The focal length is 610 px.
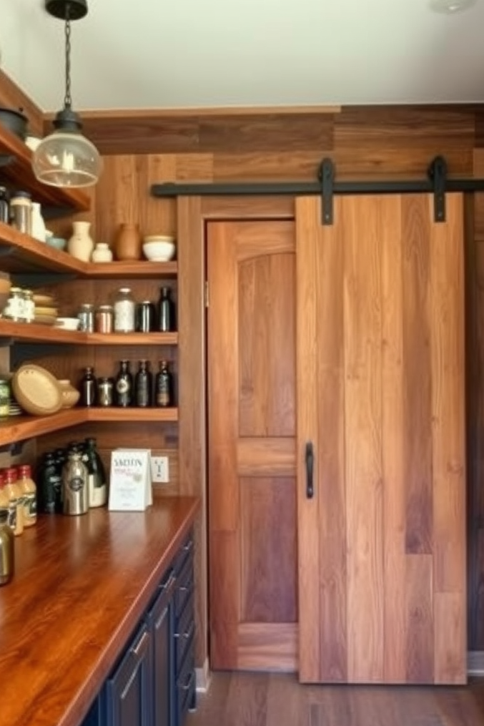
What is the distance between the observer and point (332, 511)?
2.63 meters

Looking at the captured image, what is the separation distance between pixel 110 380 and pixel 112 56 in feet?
4.32

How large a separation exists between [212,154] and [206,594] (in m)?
1.98

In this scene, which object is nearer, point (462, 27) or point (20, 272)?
point (462, 27)

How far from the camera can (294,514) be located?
2770mm

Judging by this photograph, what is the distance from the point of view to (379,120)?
105 inches

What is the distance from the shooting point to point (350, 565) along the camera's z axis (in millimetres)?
2635

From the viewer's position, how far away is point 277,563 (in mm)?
2775

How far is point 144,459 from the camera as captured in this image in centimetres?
248

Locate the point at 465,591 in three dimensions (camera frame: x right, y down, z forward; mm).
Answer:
(959, 981, 2618)

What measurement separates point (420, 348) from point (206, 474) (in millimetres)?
1097

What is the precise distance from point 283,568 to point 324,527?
31 cm

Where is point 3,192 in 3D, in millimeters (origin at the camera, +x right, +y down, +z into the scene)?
(-787, -565, 2013)

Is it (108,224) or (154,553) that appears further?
(108,224)

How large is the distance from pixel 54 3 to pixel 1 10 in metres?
0.19

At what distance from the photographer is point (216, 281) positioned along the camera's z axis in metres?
2.73

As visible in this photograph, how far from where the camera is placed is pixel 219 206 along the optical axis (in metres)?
2.70

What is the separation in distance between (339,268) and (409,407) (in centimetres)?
67

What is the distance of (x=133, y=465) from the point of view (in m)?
2.47

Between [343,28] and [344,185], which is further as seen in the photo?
[344,185]

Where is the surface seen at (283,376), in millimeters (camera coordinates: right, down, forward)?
(188, 60, 2744)
